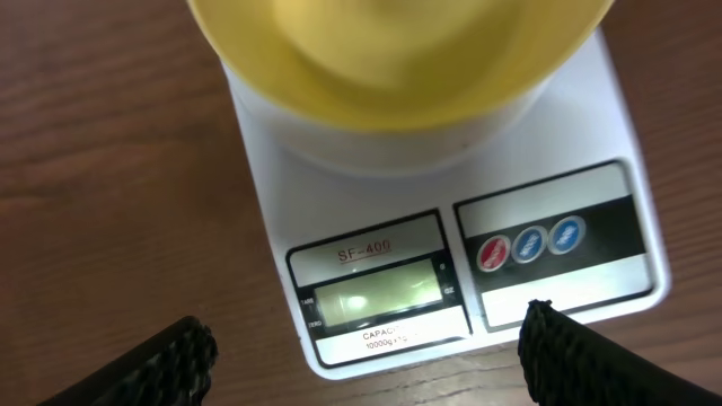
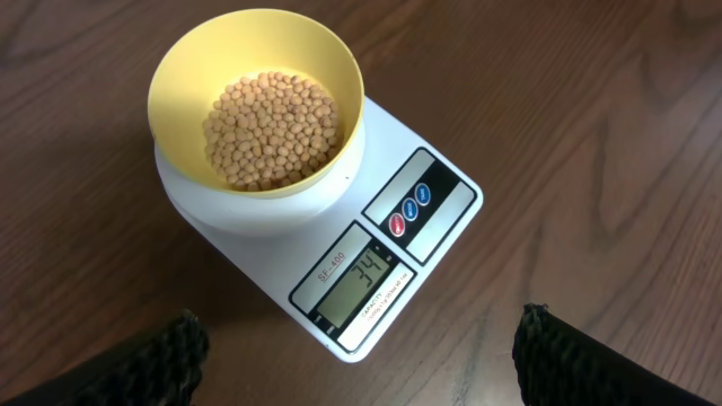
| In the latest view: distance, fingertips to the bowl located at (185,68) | 0.20 m |
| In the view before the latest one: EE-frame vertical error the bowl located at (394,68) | up by 0.06 m |
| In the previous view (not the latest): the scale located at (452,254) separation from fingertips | 0.07 m |
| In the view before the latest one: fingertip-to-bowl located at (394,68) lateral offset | right by 0.01 m |
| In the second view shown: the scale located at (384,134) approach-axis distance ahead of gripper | 0.19 m |
